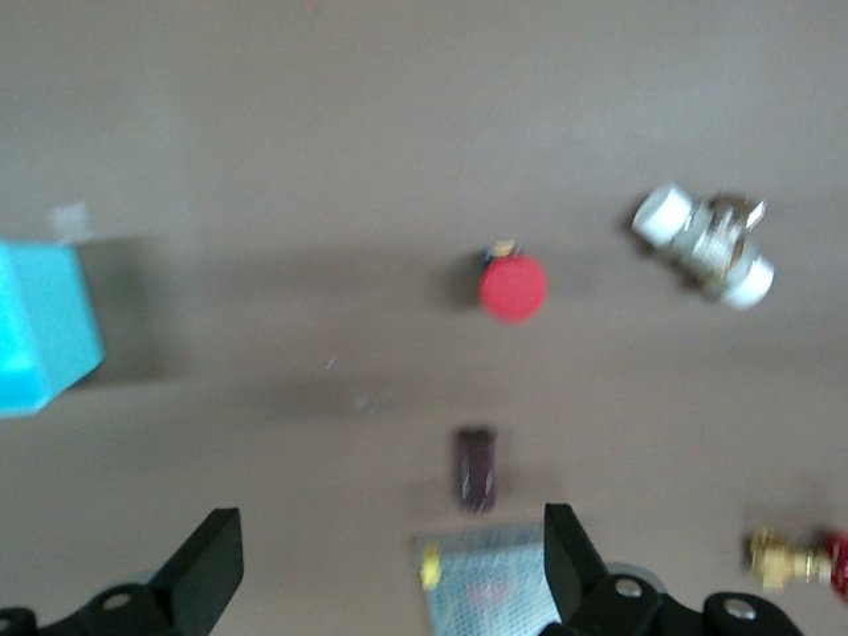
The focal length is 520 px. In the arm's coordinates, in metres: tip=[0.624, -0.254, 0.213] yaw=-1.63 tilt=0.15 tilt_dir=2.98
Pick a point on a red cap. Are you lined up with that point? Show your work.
Red cap: at (513, 284)
Spot straight below the gripper: (418, 332)
Gap right in the image ≈ 0.060 m
Gap up in the image ≈ 0.048 m
Image right, in the arm's axes = (cos(yaw), sin(yaw)) = (cos(-1.63), sin(-1.63)) = (-0.059, -0.998)
Image up, in the arm's axes = (-sin(yaw), cos(yaw)) = (0.998, -0.059)
Move = gap right · image right + gap up · image up = 0.060 · (-0.059, -0.998) + 0.048 · (0.998, -0.059) = (0.044, -0.063) m
New position = tip + move = (0.624, -0.254) + (0.044, -0.063) = (0.668, -0.317) m
Length of the move = √(0.044² + (-0.063)²) = 0.077 m
Lined up (within 0.02 m)? 0.077 ≥ 0.02, so no
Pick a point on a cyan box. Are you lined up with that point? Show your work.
Cyan box: at (51, 345)
Spot straight below the gripper: (418, 332)
Gap right in the image ≈ -0.243 m
Gap up in the image ≈ 0.011 m, ignoring height (the point only appears below the landing spot because of the viewpoint)
Image right, in the arm's axes = (cos(yaw), sin(yaw)) = (cos(-1.63), sin(-1.63)) = (-0.059, -0.998)
Image up, in the arm's axes = (-sin(yaw), cos(yaw)) = (0.998, -0.059)
Move = gap right · image right + gap up · image up = -0.243 · (-0.059, -0.998) + 0.011 · (0.998, -0.059) = (0.025, 0.242) m
New position = tip + move = (0.624, -0.254) + (0.025, 0.242) = (0.649, -0.012) m
Length of the move = √(0.025² + 0.242²) = 0.243 m
Lined up (within 0.02 m)? 0.243 ≥ 0.02, so no
